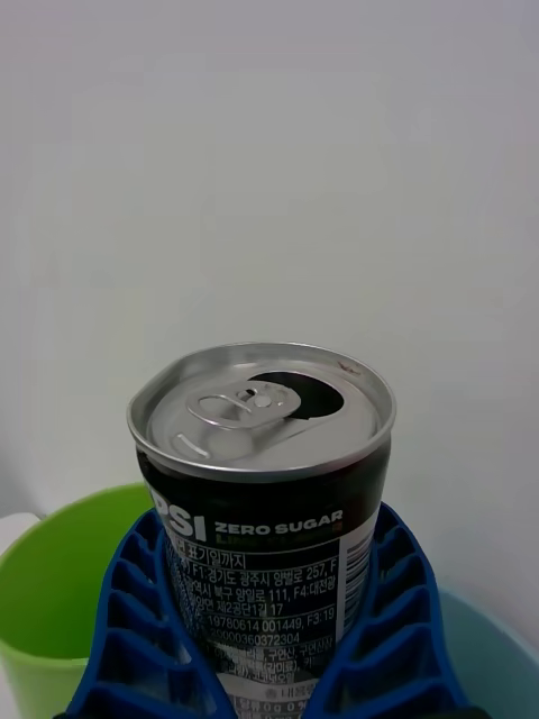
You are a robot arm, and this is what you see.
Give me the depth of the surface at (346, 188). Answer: 23 centimeters
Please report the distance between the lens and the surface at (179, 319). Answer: 34 centimeters
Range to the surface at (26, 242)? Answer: 47 centimeters
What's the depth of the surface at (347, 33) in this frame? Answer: 20 centimeters
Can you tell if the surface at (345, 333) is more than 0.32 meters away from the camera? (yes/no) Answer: no
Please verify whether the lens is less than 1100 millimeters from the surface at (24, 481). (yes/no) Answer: yes
